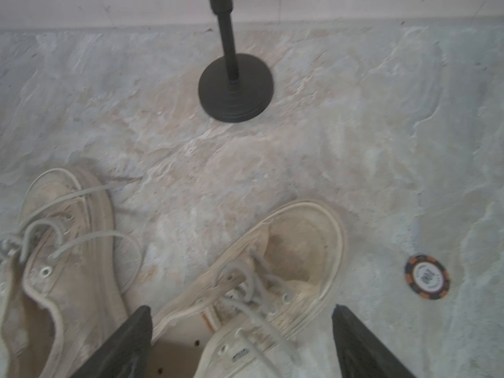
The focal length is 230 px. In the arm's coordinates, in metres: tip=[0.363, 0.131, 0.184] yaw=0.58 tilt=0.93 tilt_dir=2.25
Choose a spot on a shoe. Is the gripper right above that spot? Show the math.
Shoe: pixel (264, 289)
Going straight down, the gripper lands at: (260, 311)
Gap right in the picture ≈ 0.005 m
Gap up in the picture ≈ 0.016 m
Picture right, in the arm's axes = (cos(yaw), sin(yaw)) = (cos(0.58), sin(0.58)) = (0.836, 0.548)
Picture up, in the arm's axes = (-sin(yaw), cos(yaw)) = (-0.548, 0.836)
Move = gap right × picture right + gap up × picture up = 0.005 × (0.836, 0.548) + 0.016 × (-0.548, 0.836) = (-0.005, 0.016) m
Target = tip + move = (0.363, 0.131) + (-0.005, 0.016) = (0.358, 0.147) m
Distance to move = √((-0.005)² + 0.016²) = 0.017 m
Lined up (within 0.02 m)? 0.017 < 0.02, so yes
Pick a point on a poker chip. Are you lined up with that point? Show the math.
Poker chip: pixel (427, 276)
Going straight down, the gripper lands at: (260, 311)
Gap right in the picture ≈ 0.170 m
Gap up in the picture ≈ 0.030 m
Picture right, in the arm's axes = (cos(yaw), sin(yaw)) = (cos(0.58), sin(0.58)) = (0.836, 0.548)
Picture up, in the arm's axes = (-sin(yaw), cos(yaw)) = (-0.548, 0.836)
Move = gap right × picture right + gap up × picture up = 0.170 × (0.836, 0.548) + 0.030 × (-0.548, 0.836) = (0.126, 0.118) m
Target = tip + move = (0.363, 0.131) + (0.126, 0.118) = (0.489, 0.249) m
Distance to move = √(0.126² + 0.118²) = 0.173 m
Lined up (within 0.02 m)? 0.173 ≥ 0.02, so no
